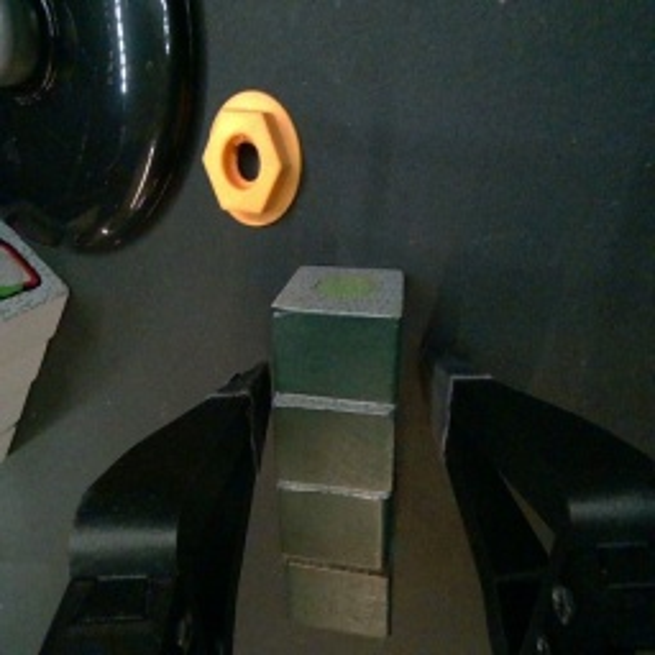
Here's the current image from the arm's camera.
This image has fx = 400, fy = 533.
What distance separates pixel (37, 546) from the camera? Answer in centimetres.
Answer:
21.2
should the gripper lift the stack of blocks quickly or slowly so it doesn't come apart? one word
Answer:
Slowly
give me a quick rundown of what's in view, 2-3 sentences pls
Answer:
Two black gripper fingers sit on either side of a column of four stacked blocks, the top one having a green spot on its upper face. Beyond it, an orange flanged hex nut lies on a dark surface. At the left edge there's part of a glossy black round object and part of a pale stack with a red and green design on top.
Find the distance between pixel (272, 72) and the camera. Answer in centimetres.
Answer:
13.1
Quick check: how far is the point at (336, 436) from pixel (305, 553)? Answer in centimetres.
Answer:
3.4
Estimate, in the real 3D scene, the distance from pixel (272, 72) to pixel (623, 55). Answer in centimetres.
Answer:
10.2
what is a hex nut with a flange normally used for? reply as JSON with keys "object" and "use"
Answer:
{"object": "flanged hex nut", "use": "threading onto a bolt to fasten parts together"}
